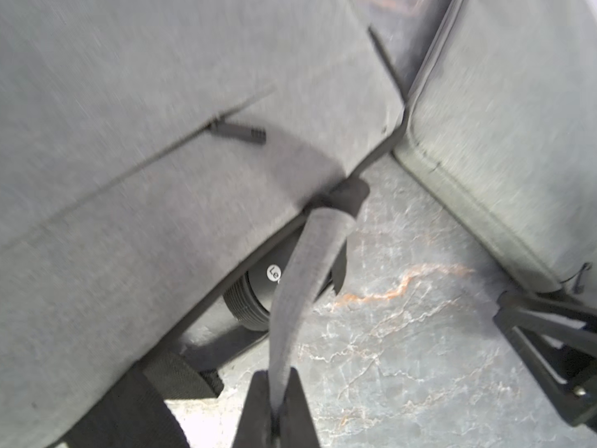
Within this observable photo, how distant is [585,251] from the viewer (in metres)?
0.300

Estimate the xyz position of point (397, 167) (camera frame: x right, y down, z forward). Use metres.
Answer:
(0.091, -0.050, 0.272)

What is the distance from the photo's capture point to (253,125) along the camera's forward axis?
0.511 ft

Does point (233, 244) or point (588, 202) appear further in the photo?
point (588, 202)

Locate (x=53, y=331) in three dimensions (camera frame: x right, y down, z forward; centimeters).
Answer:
(-10.5, 4.3, 10.6)

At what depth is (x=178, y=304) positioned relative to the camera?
0.129 metres

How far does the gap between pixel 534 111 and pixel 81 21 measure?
14.48 inches

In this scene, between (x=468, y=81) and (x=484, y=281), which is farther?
(x=484, y=281)

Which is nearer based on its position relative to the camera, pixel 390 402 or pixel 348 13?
pixel 348 13

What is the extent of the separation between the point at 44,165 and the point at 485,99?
0.330 meters

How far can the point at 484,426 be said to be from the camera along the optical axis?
0.296 m

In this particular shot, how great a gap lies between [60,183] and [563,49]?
0.459 metres

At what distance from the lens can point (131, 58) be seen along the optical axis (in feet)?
0.442

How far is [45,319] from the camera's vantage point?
0.343 feet

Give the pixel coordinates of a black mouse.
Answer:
[269,281]

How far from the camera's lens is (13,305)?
0.101 m

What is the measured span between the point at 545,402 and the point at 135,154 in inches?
18.84

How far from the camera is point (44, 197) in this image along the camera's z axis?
0.109 m
